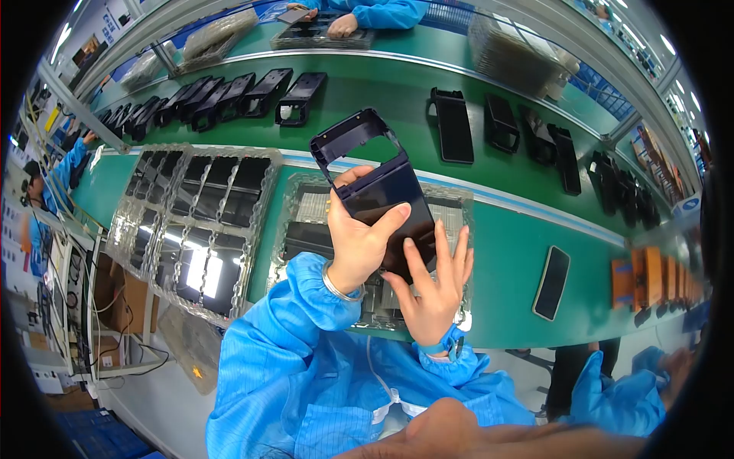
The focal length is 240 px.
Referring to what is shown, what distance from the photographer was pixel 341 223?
239 millimetres

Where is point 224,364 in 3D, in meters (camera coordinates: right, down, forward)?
(-0.197, 0.200, 0.256)

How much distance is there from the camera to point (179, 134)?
0.562 m

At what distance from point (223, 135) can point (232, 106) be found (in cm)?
8.8

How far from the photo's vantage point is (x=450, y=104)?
1.591 ft

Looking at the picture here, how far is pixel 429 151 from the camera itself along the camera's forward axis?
1.592 ft

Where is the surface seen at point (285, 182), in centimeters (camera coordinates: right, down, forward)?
(-15.2, -9.0, 46.2)

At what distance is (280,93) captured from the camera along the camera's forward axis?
55.8 cm

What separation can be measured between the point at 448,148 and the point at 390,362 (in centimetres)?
46.1

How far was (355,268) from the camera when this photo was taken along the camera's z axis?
0.238 metres

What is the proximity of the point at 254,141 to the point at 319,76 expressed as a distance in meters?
0.259

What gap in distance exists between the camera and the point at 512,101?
55.0cm

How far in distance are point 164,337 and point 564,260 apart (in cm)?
139.3

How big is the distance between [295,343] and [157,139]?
84.0 cm

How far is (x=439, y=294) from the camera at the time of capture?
23.9 cm

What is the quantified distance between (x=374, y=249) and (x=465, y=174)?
0.345 m

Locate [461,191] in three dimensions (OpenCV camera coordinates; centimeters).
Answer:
(20.8, -7.1, 44.6)

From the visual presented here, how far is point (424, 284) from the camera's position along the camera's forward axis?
9.54 inches
